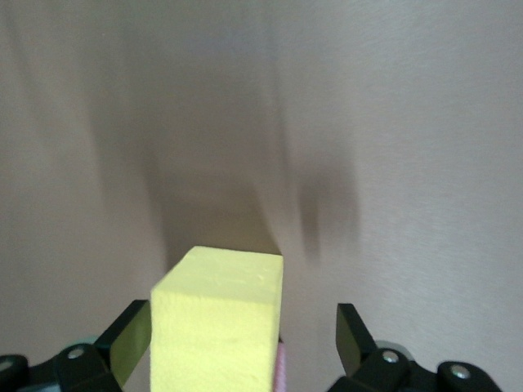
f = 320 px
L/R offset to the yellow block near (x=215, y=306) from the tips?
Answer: The side offset from the fingertips to the yellow block near (x=215, y=306) works out to 0.5 inches left.
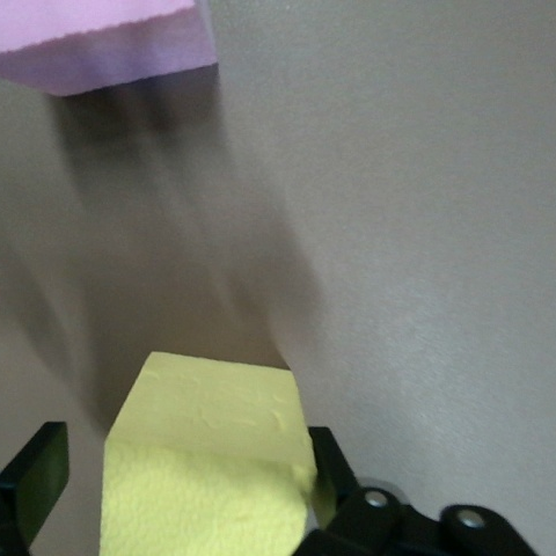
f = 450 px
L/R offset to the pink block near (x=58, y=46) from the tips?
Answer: The side offset from the fingertips to the pink block near (x=58, y=46) works out to 1.1 inches left.
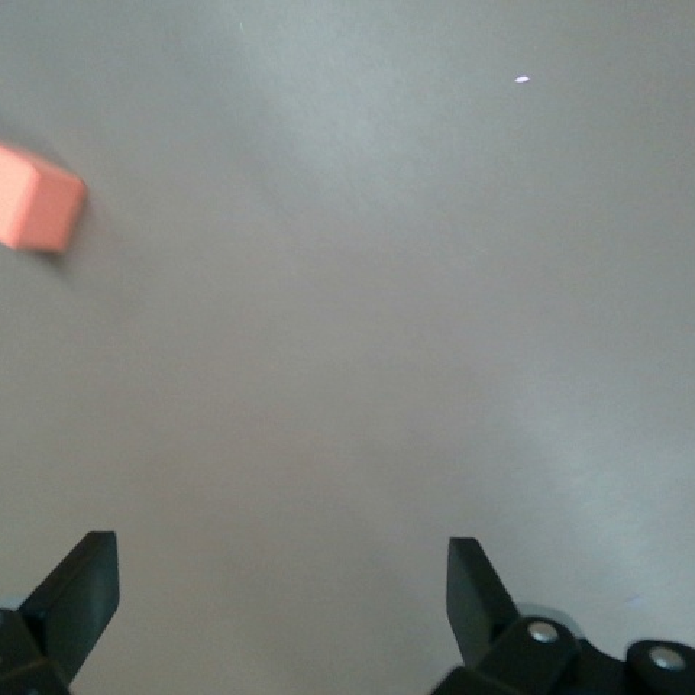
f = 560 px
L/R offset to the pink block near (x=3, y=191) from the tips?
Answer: The side offset from the fingertips to the pink block near (x=3, y=191) works out to 8.5 inches left.
